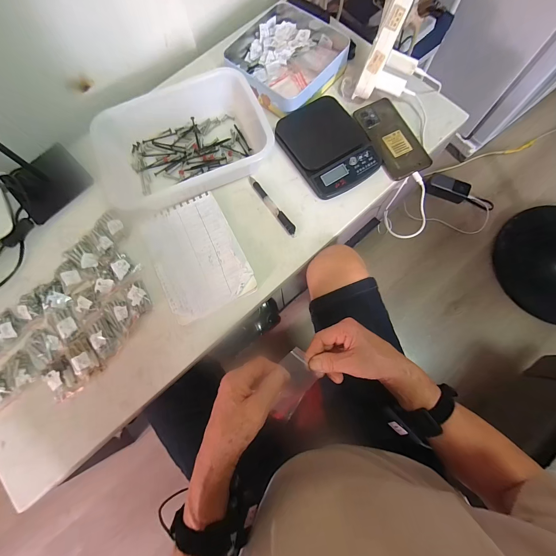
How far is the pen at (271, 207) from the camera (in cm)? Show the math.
Edge pixels: (249, 177), (295, 234)
Actual size across the line of sight ≈ 13.1 cm
Size in pixels = √((295 − 249)² + (234 − 177)²) = 73 px
Focal length ≈ 270 px
Distance from the camera = focal length × actual size / size in pixels = 270 × 13.1 / 73 = 48.5 cm
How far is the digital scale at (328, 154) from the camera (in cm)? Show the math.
Edge pixels: (299, 108), (356, 185)
Actual size across the line of sight ≈ 17.7 cm
Size in pixels = √((356 − 299)² + (185 − 108)²) = 96 px
Distance from the camera = focal length × actual size / size in pixels = 270 × 17.7 / 96 = 49.8 cm
